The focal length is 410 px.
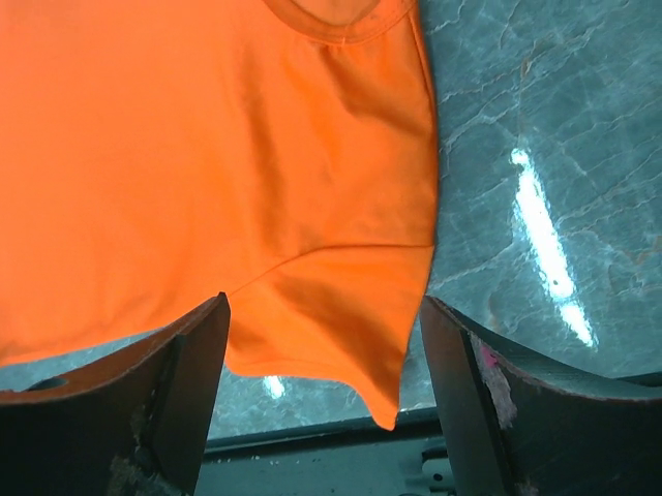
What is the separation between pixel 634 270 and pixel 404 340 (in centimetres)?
13.7

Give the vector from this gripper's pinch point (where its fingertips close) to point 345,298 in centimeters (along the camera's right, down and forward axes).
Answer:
(1.3, 1.2, 12.5)

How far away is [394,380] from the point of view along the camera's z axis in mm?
265

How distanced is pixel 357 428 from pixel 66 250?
11.78 inches

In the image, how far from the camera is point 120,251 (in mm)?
342

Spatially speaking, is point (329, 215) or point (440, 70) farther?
point (329, 215)

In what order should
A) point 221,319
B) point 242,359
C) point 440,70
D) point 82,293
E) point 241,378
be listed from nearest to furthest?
point 221,319
point 440,70
point 242,359
point 241,378
point 82,293

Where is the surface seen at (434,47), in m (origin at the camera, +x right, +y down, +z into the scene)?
(0.060, -0.114, 0.227)

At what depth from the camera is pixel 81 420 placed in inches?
2.37

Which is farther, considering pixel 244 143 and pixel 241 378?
pixel 241 378

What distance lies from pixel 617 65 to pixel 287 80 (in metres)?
0.181

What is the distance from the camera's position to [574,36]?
20.4 cm

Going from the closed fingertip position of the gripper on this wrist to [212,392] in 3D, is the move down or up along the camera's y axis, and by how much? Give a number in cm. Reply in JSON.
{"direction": "down", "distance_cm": 2.4}

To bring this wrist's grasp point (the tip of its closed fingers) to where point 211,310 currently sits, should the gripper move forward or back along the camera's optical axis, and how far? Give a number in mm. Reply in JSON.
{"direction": "back", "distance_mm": 21}

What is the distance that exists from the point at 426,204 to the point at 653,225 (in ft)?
0.389

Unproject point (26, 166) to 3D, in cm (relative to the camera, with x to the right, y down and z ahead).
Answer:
(-26.9, -7.3, 35.6)

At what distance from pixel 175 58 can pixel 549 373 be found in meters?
0.299

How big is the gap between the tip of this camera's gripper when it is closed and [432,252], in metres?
0.122

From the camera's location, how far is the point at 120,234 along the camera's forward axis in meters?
0.337

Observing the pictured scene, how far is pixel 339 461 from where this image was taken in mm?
320

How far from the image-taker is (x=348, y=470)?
319mm

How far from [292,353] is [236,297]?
60 millimetres

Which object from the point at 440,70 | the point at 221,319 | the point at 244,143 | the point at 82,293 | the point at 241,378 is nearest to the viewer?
the point at 221,319

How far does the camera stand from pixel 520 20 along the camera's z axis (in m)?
0.210

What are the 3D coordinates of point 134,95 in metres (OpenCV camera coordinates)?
(-0.145, -0.115, 0.300)

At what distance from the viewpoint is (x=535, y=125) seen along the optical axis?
22.0cm

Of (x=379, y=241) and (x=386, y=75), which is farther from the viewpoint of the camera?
(x=379, y=241)
